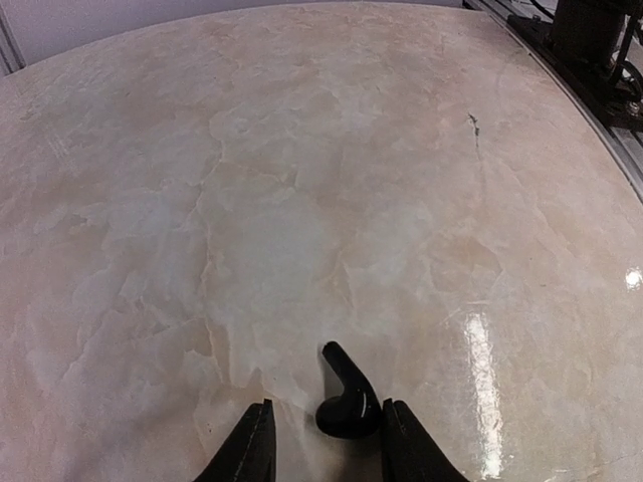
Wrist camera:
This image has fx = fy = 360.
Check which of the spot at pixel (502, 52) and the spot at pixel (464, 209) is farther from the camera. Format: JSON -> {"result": "spot at pixel (502, 52)"}
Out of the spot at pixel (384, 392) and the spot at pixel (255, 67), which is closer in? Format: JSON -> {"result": "spot at pixel (384, 392)"}
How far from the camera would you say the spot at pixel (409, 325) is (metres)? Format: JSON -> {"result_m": 0.115}
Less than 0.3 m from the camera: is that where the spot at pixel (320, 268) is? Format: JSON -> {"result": true}
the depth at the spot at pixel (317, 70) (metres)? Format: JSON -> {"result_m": 0.224}
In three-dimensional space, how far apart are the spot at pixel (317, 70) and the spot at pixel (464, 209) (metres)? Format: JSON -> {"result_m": 0.145}
